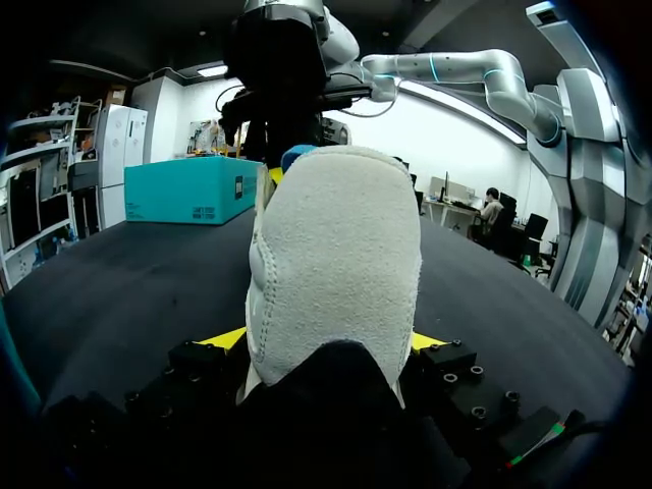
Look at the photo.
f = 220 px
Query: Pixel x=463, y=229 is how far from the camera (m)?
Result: 3.01
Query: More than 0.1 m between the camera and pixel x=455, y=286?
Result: Yes
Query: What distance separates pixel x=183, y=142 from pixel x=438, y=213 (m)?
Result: 4.24
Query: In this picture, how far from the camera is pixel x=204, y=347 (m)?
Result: 0.07
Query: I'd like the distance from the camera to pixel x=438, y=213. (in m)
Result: 2.92
